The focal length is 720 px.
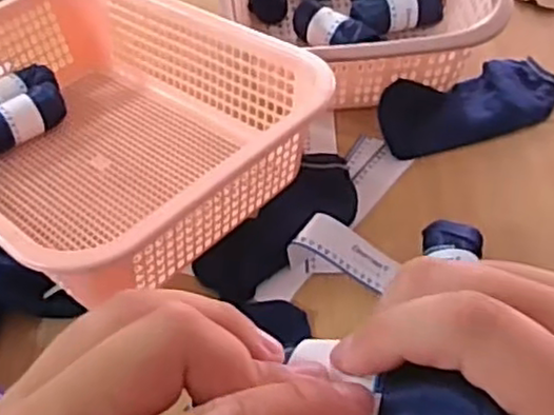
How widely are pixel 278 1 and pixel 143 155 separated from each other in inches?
10.58

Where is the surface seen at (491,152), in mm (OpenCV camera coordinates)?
(208, -54, 718)

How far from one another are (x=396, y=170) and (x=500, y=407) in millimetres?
518

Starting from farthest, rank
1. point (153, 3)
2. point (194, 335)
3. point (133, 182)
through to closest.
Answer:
point (153, 3) → point (133, 182) → point (194, 335)

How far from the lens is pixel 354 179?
0.692 m

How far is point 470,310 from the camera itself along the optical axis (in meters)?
0.199

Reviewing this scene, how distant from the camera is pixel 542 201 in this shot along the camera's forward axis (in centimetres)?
67.4

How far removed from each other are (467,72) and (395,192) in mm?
185

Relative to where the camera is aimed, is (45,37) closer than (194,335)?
No

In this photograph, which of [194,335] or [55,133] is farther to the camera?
[55,133]

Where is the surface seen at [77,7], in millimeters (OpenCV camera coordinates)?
(-222, -222, 784)

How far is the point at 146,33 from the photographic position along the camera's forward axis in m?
0.763

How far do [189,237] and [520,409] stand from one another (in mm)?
382

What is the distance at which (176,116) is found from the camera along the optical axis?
735mm

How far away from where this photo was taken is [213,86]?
72.3 centimetres

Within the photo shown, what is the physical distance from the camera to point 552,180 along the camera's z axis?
2.269 feet

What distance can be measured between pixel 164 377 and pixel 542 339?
0.327ft

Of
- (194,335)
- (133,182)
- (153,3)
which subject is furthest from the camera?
(153,3)

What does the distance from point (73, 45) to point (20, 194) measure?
0.737 ft

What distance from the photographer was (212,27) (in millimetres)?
694

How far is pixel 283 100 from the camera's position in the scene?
650 millimetres

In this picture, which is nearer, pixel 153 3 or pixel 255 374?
pixel 255 374

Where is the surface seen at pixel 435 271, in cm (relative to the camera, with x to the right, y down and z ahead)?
(4.8, 2.0, 22.5)
